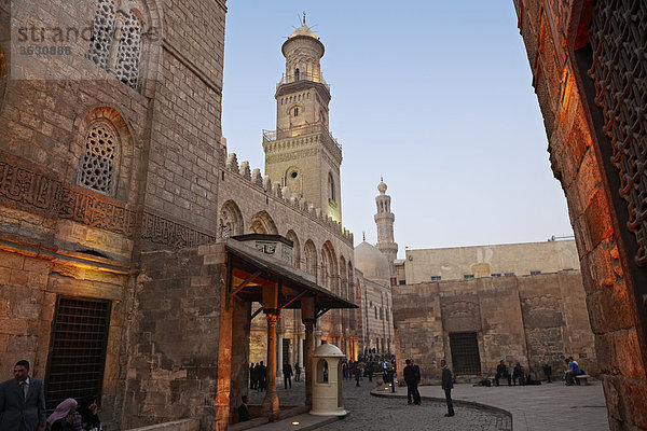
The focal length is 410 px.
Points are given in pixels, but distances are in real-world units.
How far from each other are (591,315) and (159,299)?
650cm

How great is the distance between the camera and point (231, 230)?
20047mm

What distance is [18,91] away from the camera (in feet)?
19.2

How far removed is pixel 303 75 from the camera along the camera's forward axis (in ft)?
121

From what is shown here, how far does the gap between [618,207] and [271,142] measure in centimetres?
3377

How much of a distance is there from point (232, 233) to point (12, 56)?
14.6 metres

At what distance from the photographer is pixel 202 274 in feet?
23.0

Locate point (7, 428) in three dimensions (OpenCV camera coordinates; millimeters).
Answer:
(-3014, 2028, 3926)

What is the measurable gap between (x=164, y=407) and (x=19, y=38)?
19.6 ft

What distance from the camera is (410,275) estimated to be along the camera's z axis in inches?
1024

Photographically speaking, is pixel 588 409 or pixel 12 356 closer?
pixel 12 356

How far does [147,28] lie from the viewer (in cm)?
874

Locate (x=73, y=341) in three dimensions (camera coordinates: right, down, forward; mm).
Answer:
(-3977, 2001, 6566)

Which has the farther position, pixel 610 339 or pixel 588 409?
pixel 588 409

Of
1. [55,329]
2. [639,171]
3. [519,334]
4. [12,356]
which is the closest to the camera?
[639,171]

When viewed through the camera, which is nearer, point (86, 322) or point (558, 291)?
point (86, 322)

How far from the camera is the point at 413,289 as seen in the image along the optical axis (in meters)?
17.8

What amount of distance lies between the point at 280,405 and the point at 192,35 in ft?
31.3

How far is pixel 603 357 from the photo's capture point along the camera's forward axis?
3082 mm

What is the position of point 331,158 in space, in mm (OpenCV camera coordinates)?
(694, -4859, 35375)

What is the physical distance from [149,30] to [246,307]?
21.6 feet

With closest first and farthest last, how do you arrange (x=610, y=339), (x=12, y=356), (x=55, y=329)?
1. (x=610, y=339)
2. (x=12, y=356)
3. (x=55, y=329)

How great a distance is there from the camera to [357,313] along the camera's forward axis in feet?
125
